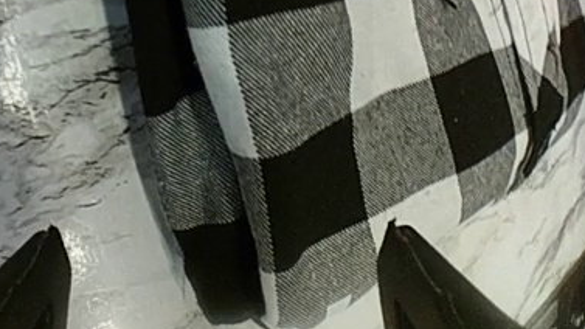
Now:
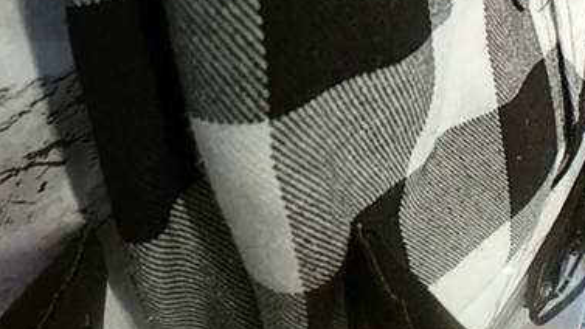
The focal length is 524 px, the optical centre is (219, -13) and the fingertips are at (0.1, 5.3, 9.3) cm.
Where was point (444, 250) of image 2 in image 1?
[390, 183]
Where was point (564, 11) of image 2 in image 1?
[517, 17]
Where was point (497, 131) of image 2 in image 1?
[431, 95]
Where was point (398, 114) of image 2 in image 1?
[324, 47]
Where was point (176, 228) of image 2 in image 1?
[182, 119]
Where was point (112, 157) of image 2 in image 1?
[141, 57]
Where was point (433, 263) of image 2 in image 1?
[381, 192]
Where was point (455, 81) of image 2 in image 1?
[384, 49]
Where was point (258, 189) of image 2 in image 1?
[223, 70]
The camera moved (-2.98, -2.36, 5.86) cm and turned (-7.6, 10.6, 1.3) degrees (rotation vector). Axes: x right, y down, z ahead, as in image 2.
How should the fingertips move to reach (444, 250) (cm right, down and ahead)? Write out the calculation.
Match in image 1: (390, 183)
Lens distortion: too large to triangulate
Depth ≈ 10.4 cm
Right of the camera ≈ 5.3 cm
Down from the camera ≈ 6.1 cm
Offset = (right, down, depth) - fingertips = (5.3, 6.1, 10.4) - (0.1, 5.3, 9.3) = (5.2, 0.8, 1.1) cm
Between the fingers? no
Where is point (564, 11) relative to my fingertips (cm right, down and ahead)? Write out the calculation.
Match in image 1: (517, 17)
Lens distortion: too large to triangulate
Depth ≈ 14.3 cm
Right of the camera ≈ 11.1 cm
Down from the camera ≈ 0.8 cm
Offset = (right, down, depth) - fingertips = (11.1, 0.8, 14.3) - (0.1, 5.3, 9.3) = (11.0, -4.5, 5.0) cm
Between the fingers? no
